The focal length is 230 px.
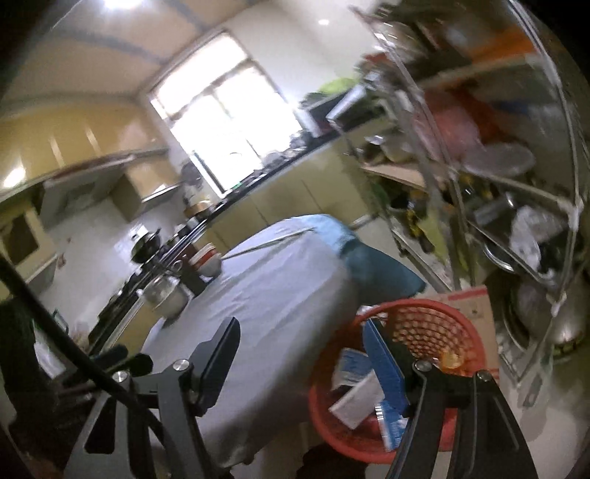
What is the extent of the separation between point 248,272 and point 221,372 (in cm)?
58.5

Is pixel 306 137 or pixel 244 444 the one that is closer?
pixel 244 444

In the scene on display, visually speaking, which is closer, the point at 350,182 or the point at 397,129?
the point at 397,129

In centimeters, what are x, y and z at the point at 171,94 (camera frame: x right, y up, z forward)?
(-143.0, 186.4, 173.7)

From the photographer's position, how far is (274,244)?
0.73 meters

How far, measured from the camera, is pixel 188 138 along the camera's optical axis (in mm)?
2025

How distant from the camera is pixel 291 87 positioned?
1754 mm

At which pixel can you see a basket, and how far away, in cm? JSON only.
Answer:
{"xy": [424, 324], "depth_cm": 31.3}

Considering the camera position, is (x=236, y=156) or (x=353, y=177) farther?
(x=236, y=156)

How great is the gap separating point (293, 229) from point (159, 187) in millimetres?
1769

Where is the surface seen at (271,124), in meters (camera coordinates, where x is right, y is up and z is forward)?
(-0.279, 1.375, 2.001)

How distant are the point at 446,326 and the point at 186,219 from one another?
253.0 cm

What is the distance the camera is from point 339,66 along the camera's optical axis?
1473mm

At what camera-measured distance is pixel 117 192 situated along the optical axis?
1.46 m

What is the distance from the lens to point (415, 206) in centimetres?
78.2

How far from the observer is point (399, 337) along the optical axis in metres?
0.35

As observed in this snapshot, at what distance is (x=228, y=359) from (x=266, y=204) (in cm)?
175.5

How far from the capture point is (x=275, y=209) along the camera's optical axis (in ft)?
5.85

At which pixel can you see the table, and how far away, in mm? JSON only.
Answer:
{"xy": [277, 295], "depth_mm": 461}
